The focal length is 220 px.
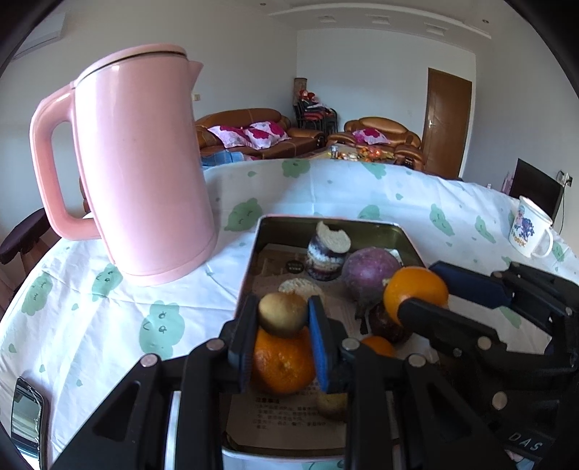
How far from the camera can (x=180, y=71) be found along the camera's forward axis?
13.2 centimetres

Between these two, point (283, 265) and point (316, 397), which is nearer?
point (316, 397)

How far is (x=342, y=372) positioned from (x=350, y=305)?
12.2cm

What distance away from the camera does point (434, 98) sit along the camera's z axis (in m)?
2.565

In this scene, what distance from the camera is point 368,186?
320mm

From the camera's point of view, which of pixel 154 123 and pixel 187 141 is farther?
pixel 187 141

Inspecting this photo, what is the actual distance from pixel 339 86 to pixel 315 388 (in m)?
4.605

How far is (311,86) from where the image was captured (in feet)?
11.596

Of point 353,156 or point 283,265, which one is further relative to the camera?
point 353,156

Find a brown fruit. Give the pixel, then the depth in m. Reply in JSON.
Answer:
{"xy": [282, 312], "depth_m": 0.104}

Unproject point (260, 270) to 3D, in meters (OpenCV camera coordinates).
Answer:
(-0.022, 0.023, 0.214)

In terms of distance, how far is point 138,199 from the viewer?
0.160 m

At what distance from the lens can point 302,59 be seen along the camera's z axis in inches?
128.12

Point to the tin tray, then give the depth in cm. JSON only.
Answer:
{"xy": [253, 253], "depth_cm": 17.8}

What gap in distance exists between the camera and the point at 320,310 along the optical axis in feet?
0.338

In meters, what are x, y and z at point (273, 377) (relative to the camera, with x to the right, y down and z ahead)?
(-0.005, 0.070, 0.104)

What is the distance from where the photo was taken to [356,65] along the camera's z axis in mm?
2898

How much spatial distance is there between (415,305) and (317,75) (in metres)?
4.768

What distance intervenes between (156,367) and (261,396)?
8.7cm
